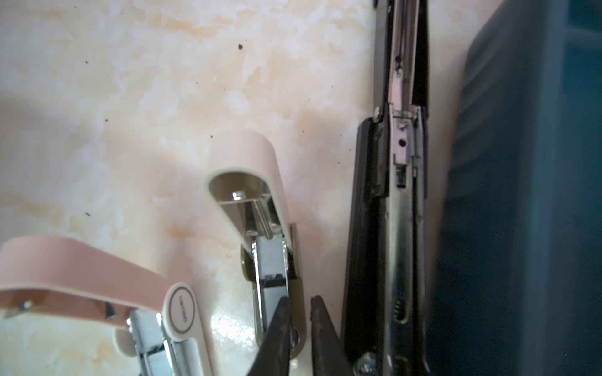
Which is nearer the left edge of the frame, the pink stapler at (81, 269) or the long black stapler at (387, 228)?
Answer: The pink stapler
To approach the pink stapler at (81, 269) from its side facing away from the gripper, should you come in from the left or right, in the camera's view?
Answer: Left
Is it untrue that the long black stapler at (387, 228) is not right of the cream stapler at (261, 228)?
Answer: Yes
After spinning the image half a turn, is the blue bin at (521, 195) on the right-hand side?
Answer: No
